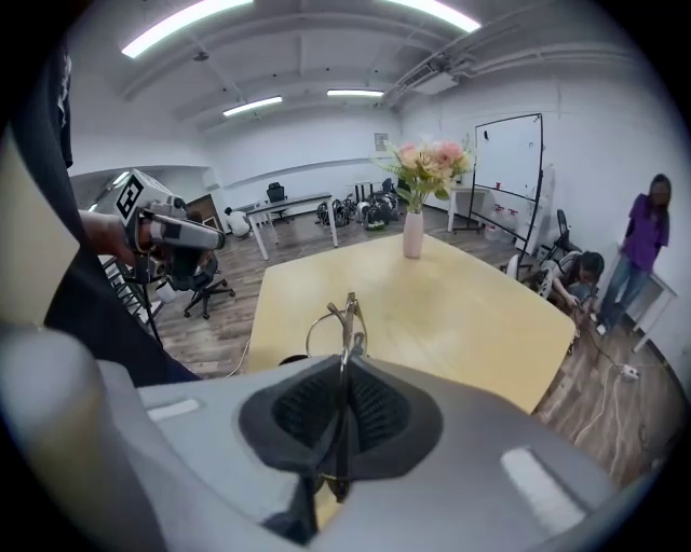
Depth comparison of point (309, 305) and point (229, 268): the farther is point (229, 268).
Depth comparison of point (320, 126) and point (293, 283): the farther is point (320, 126).
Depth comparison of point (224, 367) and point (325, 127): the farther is point (325, 127).
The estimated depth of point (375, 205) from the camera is 3.00 m.
